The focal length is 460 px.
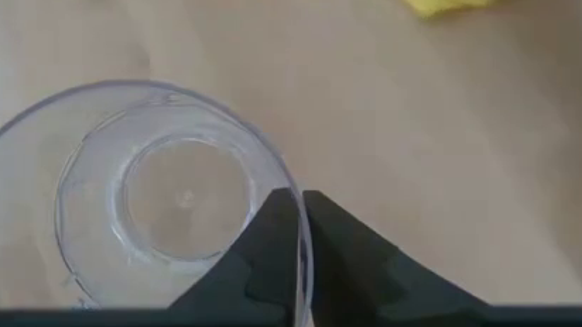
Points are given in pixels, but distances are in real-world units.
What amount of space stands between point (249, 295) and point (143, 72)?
1.063 ft

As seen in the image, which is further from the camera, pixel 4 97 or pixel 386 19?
pixel 4 97

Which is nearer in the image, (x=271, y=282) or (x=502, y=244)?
(x=271, y=282)

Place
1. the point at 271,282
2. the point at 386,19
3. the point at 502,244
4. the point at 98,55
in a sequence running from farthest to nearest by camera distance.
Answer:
1. the point at 98,55
2. the point at 386,19
3. the point at 502,244
4. the point at 271,282

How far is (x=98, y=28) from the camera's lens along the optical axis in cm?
36.6

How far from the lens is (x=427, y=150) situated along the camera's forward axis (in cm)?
31.2

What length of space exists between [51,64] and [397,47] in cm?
27.7

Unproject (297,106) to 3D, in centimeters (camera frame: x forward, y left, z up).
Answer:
(33.1, -0.4, 4.1)

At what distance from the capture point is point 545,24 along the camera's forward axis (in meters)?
0.312

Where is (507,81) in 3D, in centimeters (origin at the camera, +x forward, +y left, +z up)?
(31.1, -14.3, 5.5)

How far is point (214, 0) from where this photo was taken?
0.354m

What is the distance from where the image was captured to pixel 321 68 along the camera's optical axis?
33.2 cm

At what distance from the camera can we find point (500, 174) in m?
0.303

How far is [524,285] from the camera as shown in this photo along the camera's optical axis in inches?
11.48

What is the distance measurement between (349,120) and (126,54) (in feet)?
0.605

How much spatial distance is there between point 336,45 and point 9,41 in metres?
0.281

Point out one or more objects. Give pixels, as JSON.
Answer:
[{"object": "clear glass", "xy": [115, 202]}]

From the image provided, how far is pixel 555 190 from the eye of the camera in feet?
0.974
